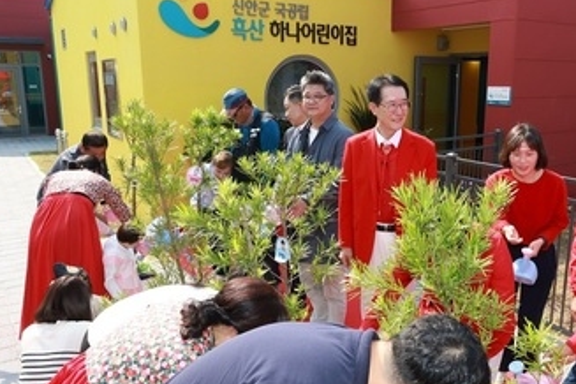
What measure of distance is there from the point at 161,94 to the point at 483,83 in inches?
241

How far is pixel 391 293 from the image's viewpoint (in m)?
2.05

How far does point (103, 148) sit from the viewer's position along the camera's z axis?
4.39 m

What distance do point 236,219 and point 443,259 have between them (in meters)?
1.09

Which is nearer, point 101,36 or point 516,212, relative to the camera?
point 516,212

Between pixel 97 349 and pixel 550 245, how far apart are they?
2.73 meters

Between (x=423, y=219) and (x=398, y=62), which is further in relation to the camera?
(x=398, y=62)

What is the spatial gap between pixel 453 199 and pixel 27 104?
62.9ft

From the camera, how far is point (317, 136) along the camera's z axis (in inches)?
157

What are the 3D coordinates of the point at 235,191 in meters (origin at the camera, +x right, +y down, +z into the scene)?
(-0.26, 0.00, 2.83)

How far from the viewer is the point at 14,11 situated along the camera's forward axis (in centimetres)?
1730

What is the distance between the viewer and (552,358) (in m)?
1.97

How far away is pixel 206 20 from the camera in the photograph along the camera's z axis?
22.8ft

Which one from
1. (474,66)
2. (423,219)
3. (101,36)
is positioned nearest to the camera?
(423,219)

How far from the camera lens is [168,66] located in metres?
6.80

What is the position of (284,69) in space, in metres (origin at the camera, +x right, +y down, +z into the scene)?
(-0.03, -1.70, 7.77)

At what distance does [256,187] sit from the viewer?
2634mm

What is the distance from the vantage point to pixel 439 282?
1.72 m

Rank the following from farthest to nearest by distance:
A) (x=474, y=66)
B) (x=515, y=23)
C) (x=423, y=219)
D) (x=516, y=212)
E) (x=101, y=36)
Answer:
1. (x=474, y=66)
2. (x=101, y=36)
3. (x=515, y=23)
4. (x=516, y=212)
5. (x=423, y=219)

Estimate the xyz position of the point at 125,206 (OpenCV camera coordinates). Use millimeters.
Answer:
(-1056, 100, 3780)

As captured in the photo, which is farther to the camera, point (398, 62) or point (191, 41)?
point (398, 62)

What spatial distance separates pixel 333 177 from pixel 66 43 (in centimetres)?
1012

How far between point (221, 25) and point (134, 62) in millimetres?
1146
